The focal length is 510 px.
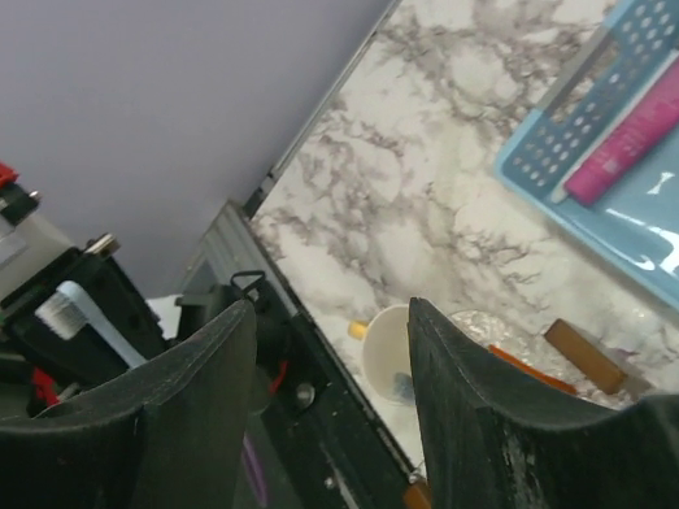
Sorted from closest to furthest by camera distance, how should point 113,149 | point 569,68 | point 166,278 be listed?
point 569,68, point 113,149, point 166,278

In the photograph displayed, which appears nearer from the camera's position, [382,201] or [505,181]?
[505,181]

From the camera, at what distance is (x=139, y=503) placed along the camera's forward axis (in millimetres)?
69

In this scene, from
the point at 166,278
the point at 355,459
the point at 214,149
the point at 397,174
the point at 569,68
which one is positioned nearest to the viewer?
the point at 569,68

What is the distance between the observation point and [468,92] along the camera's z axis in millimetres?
575

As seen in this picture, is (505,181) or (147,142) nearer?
(505,181)

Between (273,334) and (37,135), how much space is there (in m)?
0.396

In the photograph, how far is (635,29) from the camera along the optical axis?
399 millimetres

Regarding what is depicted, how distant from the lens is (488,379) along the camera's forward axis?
0.083 metres

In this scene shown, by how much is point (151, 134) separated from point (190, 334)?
1.064ft

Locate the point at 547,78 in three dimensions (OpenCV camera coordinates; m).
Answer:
(0.213, -0.181, 0.510)

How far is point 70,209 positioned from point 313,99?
394 millimetres

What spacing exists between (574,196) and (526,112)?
4.90 inches

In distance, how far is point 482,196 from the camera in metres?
0.525

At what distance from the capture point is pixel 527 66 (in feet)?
1.737

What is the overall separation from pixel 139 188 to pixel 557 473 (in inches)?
31.00

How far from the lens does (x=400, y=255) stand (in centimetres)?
57.6

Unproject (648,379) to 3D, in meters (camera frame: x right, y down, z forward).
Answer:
(0.235, 0.095, 0.380)

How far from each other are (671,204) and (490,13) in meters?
0.319

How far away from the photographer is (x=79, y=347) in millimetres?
297

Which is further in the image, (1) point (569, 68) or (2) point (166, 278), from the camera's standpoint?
(2) point (166, 278)

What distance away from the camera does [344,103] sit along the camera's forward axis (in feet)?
2.360

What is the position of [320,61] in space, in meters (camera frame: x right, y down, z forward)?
(-0.029, -0.294, 0.768)
